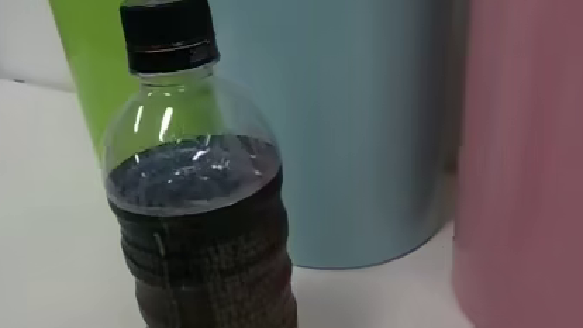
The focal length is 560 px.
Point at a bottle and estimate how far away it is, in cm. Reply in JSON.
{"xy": [196, 190], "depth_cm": 18.9}
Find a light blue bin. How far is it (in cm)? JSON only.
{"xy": [338, 3], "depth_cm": 26.3}
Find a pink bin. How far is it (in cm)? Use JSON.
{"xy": [534, 225], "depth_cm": 24.0}
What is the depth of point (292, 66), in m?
0.28
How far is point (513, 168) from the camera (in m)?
0.24
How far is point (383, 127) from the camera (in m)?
0.30
